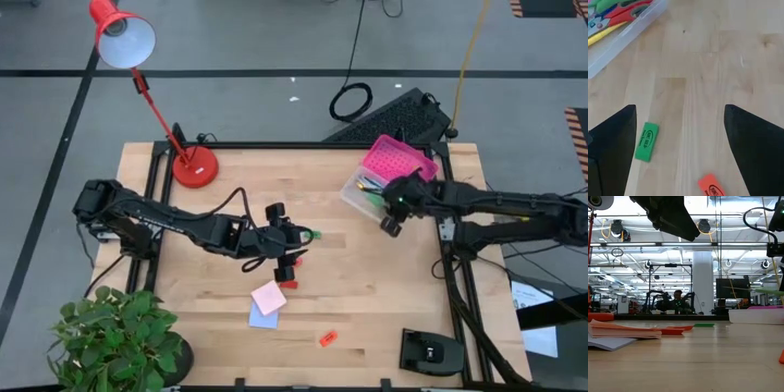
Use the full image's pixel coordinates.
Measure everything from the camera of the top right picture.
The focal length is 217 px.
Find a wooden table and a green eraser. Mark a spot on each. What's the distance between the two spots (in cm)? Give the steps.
Wooden table: pixel (760, 55), depth: about 31.5 cm
Green eraser: pixel (646, 141), depth: about 28.5 cm
Gap in the image plane: about 20.1 cm
Depth gap = 31.5 - 28.5 = 3.0 cm
Straight-line distance = sqrt(gap in the image plane^2 + depth gap^2) = sqrt(20.1^2 + 3.0^2) = 20.3 cm
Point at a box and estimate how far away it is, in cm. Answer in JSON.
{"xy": [646, 15], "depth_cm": 37.4}
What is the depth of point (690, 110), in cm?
29.9
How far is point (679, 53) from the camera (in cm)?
35.3
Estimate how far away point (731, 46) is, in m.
0.336
